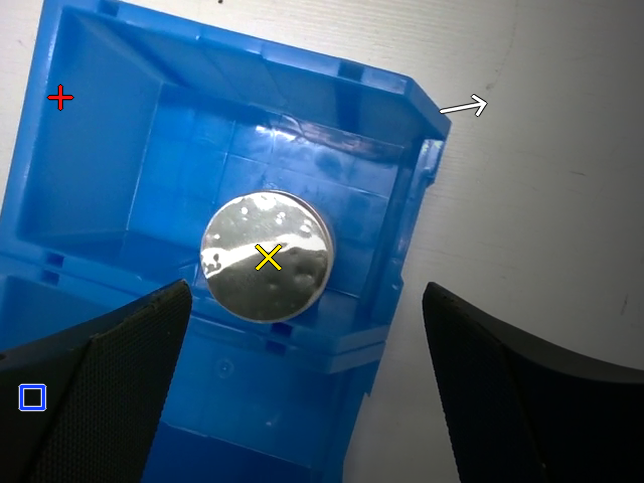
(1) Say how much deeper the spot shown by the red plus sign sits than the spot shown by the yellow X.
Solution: Around 5.7 cm, I think.
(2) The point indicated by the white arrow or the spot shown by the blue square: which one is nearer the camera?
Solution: The nearer one is the spot shown by the blue square.
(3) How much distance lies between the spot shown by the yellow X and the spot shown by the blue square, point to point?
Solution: Somewhere around 10.6 cm.
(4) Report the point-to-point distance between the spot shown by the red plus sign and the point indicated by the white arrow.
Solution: Close to 29.0 cm.
